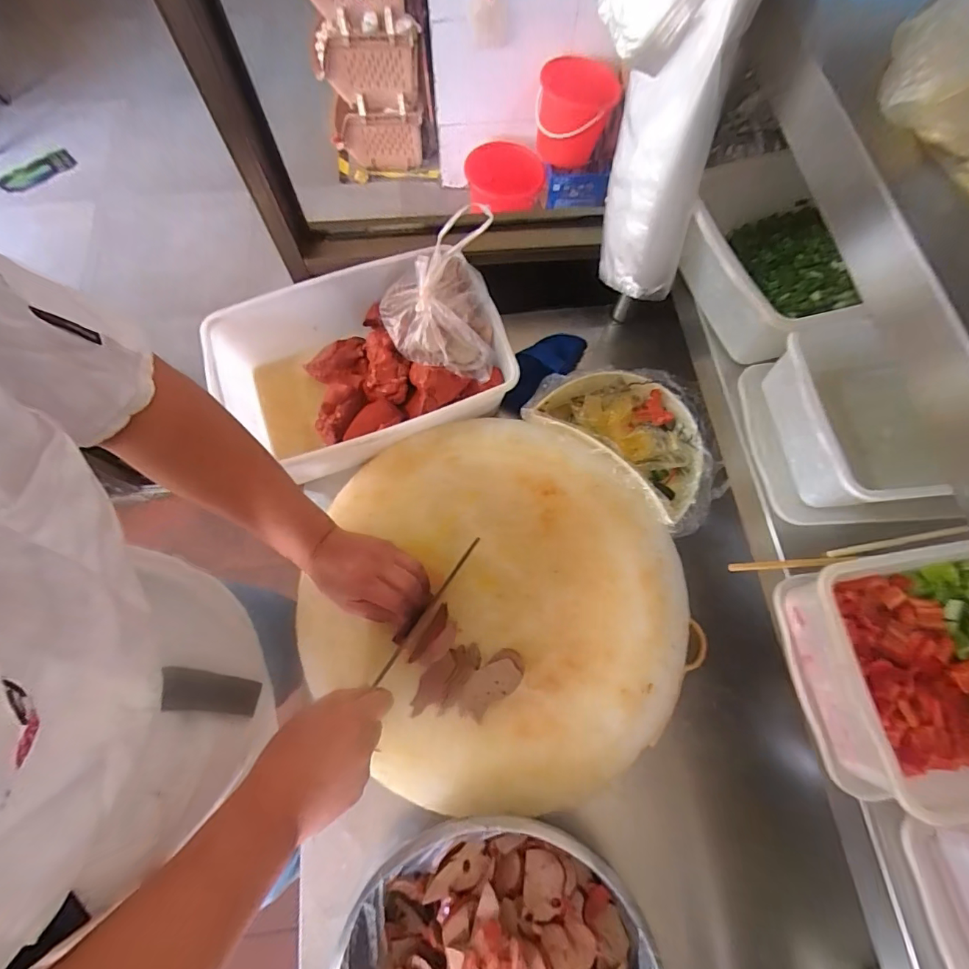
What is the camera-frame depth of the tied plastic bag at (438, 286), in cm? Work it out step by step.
Edge pixels: (466, 205), (466, 378)
Real size across the view: about 23.7 cm
Size in the image = 378 - 205 = 173 px
Focal length: about 470 px
Distance from the camera = focal length * real size / size in the image = 470 * 23.7 / 173 = 64.4 cm
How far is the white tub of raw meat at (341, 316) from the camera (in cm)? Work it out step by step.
Edge pixels: (226, 409), (483, 280)
Real size across the view: about 41.5 cm
Size in the image = sqrt((483 - 226)^2 + (409 - 280)^2) = 288 px
Distance from the camera = focal length * real size / size in the image = 470 * 41.5 / 288 = 67.7 cm
